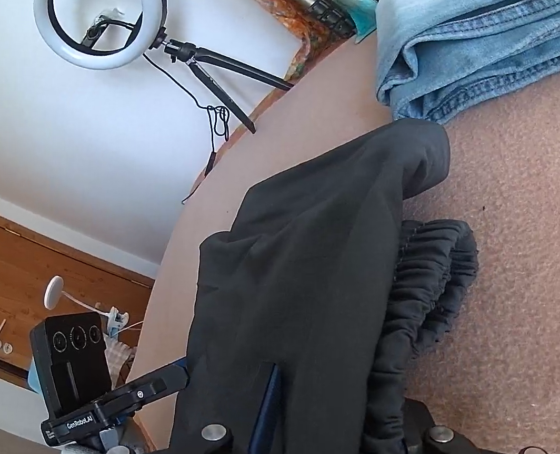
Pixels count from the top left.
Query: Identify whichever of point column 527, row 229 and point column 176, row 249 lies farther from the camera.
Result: Between point column 176, row 249 and point column 527, row 229, the one that lies farther from the camera is point column 176, row 249.
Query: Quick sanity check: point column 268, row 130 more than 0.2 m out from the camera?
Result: Yes
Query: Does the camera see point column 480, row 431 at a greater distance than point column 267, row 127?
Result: No
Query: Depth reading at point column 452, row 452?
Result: The range from the camera to point column 452, row 452 is 0.053 m.
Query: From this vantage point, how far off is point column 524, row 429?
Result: The picture puts point column 524, row 429 at a depth of 0.064 m.
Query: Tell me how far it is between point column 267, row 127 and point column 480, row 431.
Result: Point column 267, row 127 and point column 480, row 431 sit about 0.430 m from each other.
